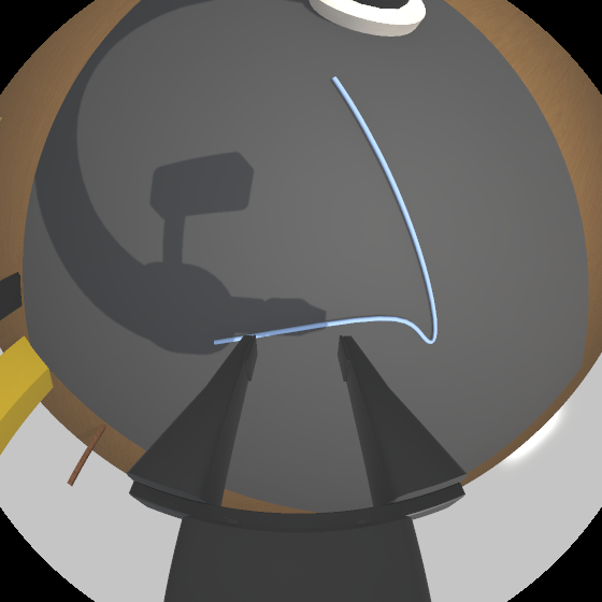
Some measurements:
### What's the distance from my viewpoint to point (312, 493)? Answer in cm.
33.1 cm

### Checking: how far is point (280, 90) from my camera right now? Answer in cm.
10.2 cm

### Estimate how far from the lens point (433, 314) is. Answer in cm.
16.2 cm

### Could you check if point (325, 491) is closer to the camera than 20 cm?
no

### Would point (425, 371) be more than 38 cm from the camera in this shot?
no

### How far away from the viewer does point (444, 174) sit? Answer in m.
0.121 m

